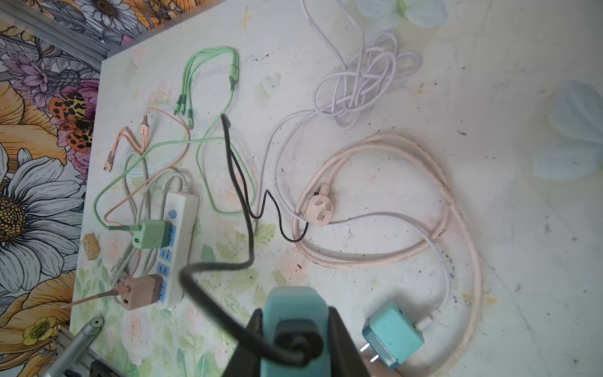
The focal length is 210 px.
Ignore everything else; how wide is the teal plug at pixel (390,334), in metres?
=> 0.047m.
